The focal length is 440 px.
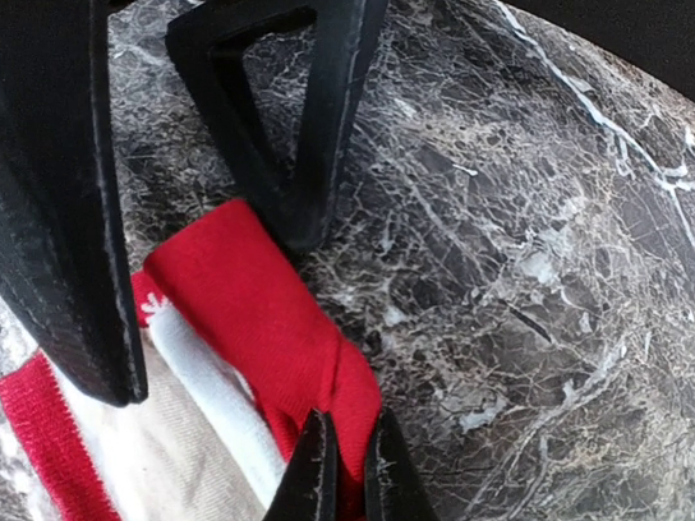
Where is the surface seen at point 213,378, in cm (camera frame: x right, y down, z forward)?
(-2.9, 2.6, 9.0)

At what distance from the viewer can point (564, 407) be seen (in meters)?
0.117

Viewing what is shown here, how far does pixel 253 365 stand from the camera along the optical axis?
0.087 m

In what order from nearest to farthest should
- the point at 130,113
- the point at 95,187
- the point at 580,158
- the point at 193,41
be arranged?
the point at 95,187 < the point at 193,41 < the point at 130,113 < the point at 580,158

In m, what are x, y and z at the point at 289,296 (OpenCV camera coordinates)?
(-0.013, 0.008, 0.094)

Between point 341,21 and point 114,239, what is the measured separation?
0.212ft

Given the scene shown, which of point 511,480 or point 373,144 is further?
point 373,144

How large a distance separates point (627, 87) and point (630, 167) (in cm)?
5.3

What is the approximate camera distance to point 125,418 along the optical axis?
0.277 feet

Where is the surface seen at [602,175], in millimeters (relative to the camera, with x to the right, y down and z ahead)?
(99, -32, 149)

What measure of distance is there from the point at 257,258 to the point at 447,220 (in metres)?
0.062

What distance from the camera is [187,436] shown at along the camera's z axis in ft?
0.281

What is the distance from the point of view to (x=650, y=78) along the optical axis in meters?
0.181

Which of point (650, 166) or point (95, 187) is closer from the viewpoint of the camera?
point (95, 187)

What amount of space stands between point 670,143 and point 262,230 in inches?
7.58

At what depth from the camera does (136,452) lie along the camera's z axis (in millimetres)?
82

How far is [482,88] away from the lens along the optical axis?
5.96 inches

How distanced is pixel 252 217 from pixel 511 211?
83 mm

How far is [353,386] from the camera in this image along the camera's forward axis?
85 millimetres

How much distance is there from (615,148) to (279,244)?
14.2 cm

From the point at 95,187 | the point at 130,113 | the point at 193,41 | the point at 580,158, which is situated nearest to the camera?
the point at 95,187

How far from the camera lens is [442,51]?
0.154 m

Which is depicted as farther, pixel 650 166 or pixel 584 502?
pixel 650 166
